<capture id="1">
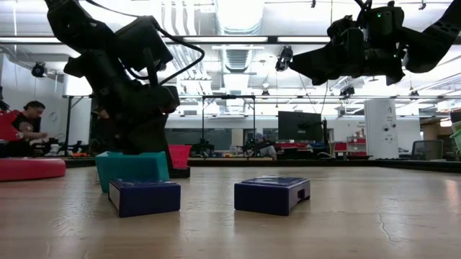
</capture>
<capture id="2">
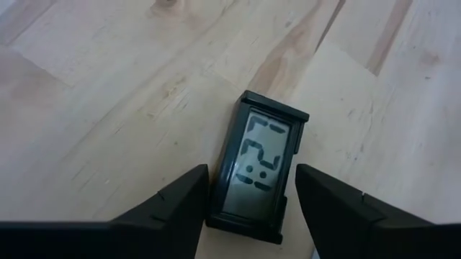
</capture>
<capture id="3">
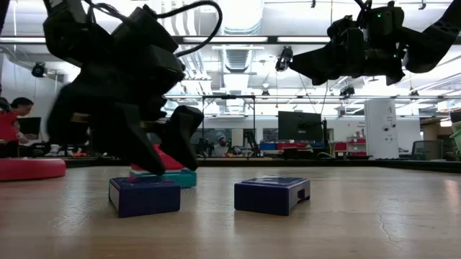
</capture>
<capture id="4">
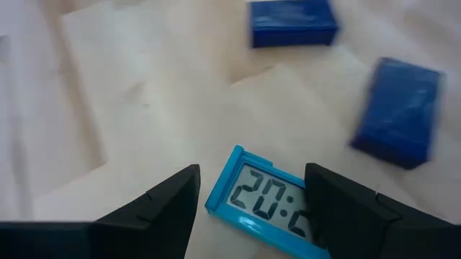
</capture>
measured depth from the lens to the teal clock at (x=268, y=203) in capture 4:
95 millimeters
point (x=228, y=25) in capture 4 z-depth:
165 millimeters
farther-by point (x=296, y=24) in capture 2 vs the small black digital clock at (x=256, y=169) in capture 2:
34 millimeters
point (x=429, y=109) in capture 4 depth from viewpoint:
111 millimeters
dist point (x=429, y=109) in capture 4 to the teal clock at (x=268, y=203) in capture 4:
92 millimeters
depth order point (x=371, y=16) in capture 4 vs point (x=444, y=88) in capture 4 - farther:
point (x=371, y=16) in capture 4
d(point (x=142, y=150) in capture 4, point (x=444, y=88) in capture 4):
176 millimeters
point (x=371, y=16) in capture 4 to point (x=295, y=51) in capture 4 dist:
65 millimeters
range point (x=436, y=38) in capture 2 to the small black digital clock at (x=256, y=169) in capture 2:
173 millimeters
